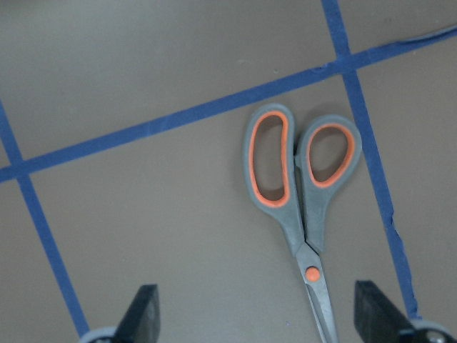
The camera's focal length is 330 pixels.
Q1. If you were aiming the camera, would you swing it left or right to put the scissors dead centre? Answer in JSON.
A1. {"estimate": "right"}

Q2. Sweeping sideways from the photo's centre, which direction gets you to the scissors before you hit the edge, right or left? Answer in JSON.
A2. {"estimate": "right"}

